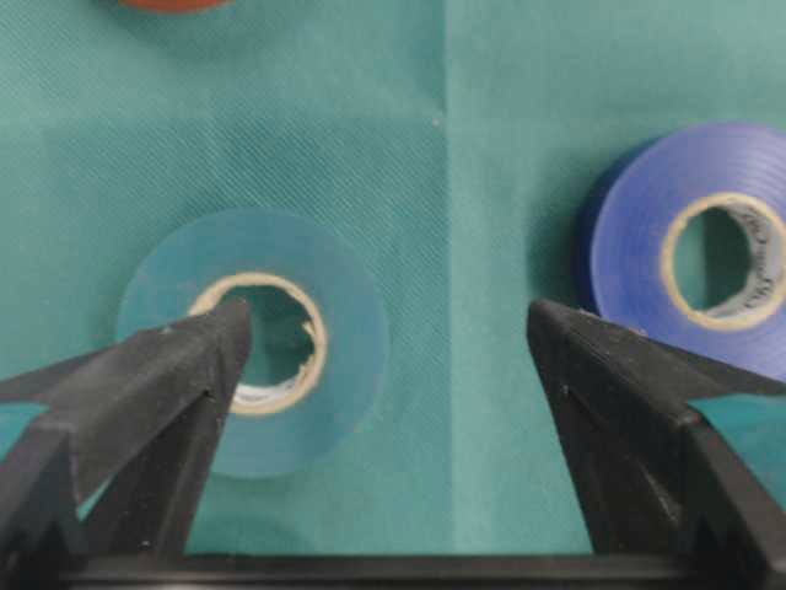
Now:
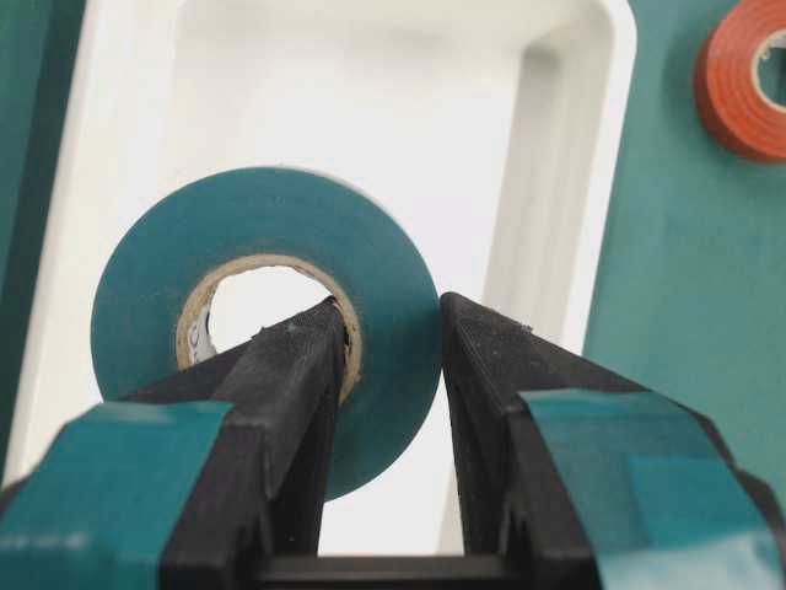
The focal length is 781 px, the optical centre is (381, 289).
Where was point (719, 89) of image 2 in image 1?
out of view
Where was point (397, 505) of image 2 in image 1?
out of view
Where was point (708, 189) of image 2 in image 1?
[106, 73]
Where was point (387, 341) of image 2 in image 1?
moved
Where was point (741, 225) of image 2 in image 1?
[172, 118]
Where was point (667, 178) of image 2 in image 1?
[37, 70]
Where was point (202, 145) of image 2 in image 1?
out of view
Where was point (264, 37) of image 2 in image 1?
out of view
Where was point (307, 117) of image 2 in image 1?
out of view
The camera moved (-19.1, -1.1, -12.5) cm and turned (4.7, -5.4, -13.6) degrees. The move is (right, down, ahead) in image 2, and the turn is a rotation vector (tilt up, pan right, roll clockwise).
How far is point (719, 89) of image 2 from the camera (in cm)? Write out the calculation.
In image 1: out of view, so can't triangulate
Estimated depth ≈ 33.7 cm
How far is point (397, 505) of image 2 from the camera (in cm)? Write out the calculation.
In image 1: out of view, so can't triangulate
Estimated depth ≈ 35.8 cm
